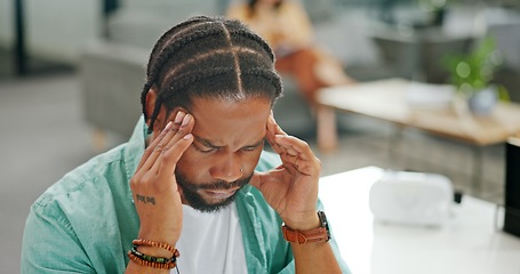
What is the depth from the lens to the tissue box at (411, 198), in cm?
207.2
